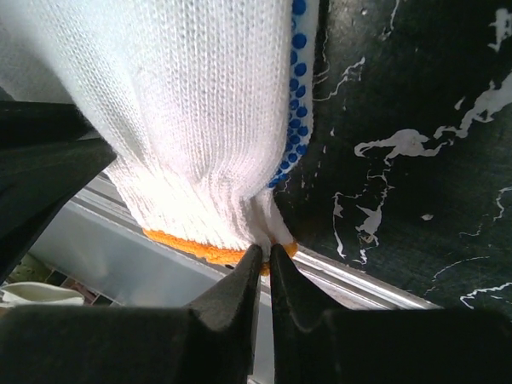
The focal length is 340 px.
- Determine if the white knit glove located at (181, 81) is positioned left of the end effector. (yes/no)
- Yes
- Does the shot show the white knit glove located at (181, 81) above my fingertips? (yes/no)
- Yes
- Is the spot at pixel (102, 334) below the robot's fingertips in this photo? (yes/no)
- Yes
